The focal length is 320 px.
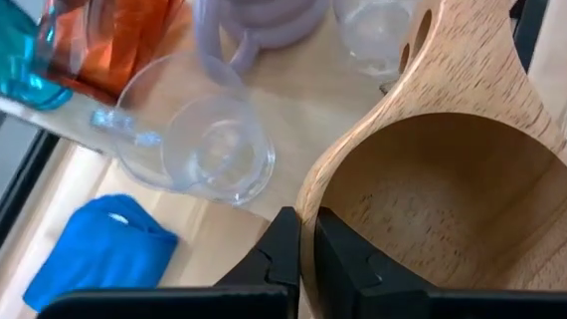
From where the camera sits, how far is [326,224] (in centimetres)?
8.9

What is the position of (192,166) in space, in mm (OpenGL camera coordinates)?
(-70, -6, -246)

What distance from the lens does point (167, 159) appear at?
25.1cm

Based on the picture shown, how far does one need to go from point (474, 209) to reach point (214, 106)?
7.68 inches

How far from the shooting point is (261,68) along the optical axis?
0.257 m

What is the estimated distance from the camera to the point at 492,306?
0.113 ft

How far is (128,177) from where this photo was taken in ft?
1.347

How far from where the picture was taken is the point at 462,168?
11.9 cm

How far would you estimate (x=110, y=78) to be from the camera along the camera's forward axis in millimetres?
229

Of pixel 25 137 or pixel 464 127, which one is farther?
pixel 25 137

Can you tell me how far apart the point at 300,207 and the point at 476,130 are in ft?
0.214

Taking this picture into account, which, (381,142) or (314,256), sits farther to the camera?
(381,142)

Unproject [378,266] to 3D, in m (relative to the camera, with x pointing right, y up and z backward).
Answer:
(0.019, -0.022, -0.065)

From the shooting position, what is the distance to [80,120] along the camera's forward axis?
0.902 feet

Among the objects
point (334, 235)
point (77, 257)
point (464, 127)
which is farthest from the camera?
point (77, 257)

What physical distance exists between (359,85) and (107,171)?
0.343 m

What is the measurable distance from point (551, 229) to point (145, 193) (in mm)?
394
